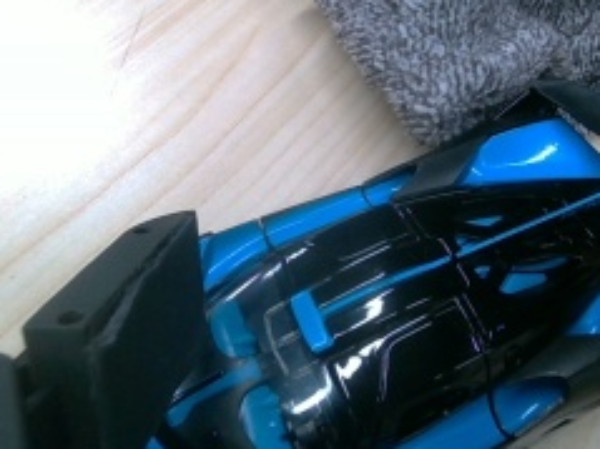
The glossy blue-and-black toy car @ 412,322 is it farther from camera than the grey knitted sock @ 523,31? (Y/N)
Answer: N
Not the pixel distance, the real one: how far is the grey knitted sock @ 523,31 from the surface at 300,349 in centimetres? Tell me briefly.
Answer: I get 11.6 centimetres.
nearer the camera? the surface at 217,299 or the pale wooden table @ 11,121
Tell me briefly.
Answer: That's the surface at 217,299.
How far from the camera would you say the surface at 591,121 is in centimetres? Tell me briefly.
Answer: 12.4 centimetres from the camera.
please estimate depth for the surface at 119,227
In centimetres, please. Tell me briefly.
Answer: It's roughly 15.1 centimetres from the lens.
